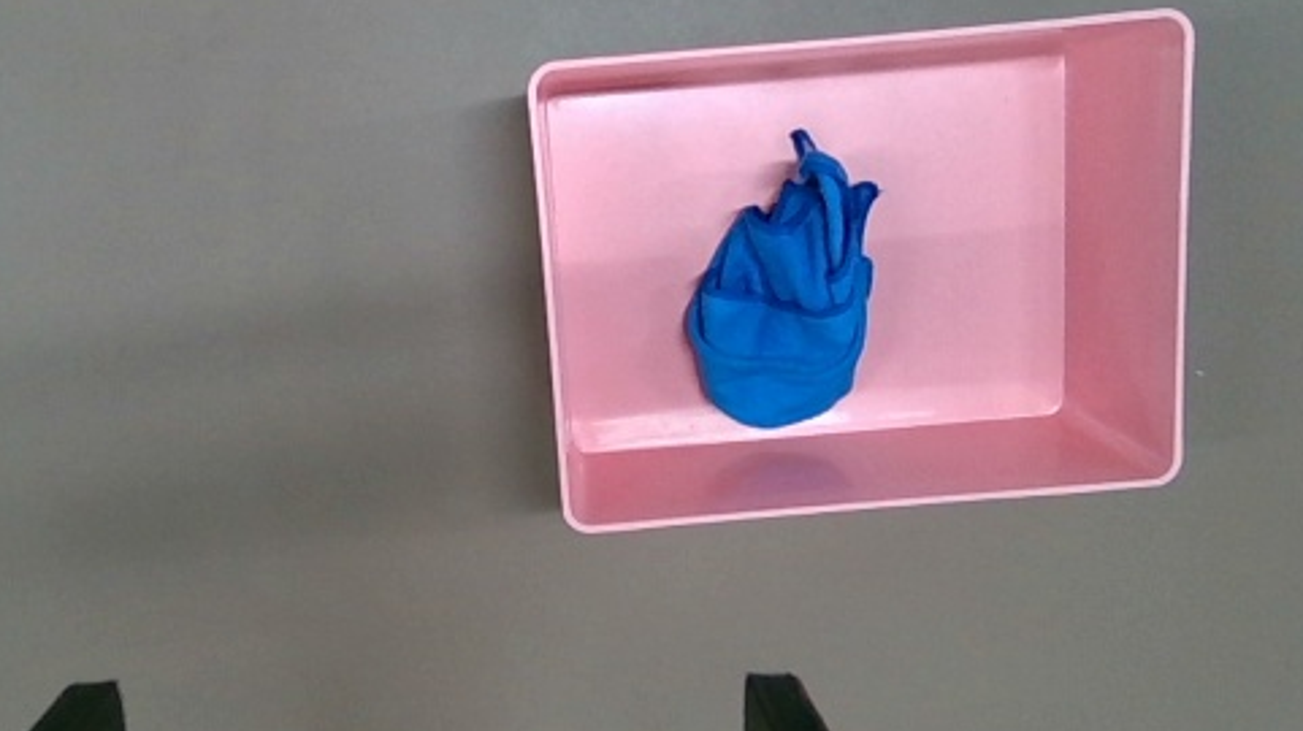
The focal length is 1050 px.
Query: What would a ruler say the blue trash @ 778,309 is, lengthwise, in centimeters?
Result: close to 15.1 cm
Query: the depth at the blue trash @ 778,309, in centimeters?
Result: The blue trash @ 778,309 sits about 59.8 cm away.
Query: Ignore everything else; how wide is the blue trash @ 778,309, in centimeters?
Result: Just about 9.3 cm.
